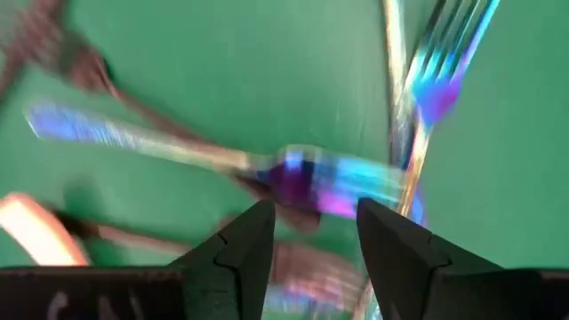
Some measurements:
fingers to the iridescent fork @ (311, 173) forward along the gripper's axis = 0.050 m
